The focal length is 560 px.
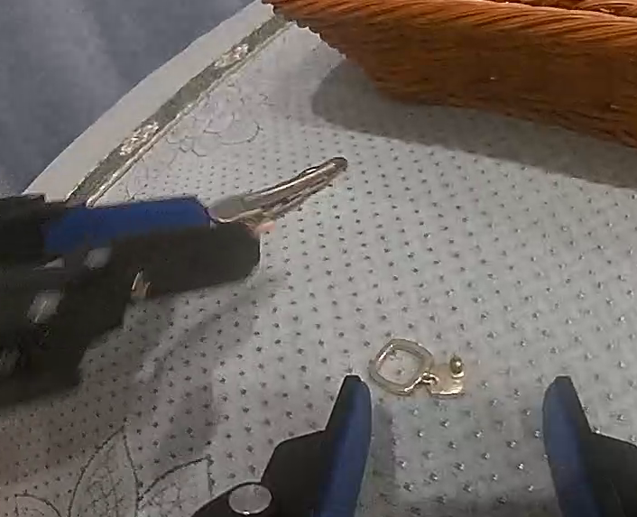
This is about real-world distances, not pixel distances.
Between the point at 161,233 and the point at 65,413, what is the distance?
89 millimetres

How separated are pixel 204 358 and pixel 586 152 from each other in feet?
0.471

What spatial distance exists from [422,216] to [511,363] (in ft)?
0.208

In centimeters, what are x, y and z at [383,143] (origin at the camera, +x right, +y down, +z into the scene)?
(2.4, -4.5, 21.3)

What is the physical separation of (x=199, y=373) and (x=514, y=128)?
0.139m

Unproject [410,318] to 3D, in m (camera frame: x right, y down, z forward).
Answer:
(0.025, 0.017, 0.152)

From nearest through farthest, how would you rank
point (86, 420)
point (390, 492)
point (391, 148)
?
point (390, 492)
point (86, 420)
point (391, 148)

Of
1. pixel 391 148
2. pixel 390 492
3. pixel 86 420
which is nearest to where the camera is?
pixel 390 492

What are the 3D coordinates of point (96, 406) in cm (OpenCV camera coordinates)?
(-7.9, 4.9, 17.8)

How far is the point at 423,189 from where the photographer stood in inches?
7.33

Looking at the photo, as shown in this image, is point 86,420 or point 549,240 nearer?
point 549,240

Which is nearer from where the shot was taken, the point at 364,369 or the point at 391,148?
the point at 364,369

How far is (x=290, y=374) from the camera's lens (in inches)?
6.14

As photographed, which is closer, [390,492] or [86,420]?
[390,492]

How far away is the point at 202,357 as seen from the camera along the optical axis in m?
0.174

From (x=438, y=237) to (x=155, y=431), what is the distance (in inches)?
4.21

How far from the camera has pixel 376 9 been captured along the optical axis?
158 mm

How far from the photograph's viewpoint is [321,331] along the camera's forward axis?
0.531 feet

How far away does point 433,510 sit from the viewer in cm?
11.4

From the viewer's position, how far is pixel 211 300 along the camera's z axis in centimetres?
18.9

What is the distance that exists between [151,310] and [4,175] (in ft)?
1.083

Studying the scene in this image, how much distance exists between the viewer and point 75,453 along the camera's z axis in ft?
0.555

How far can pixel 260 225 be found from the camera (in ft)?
0.674
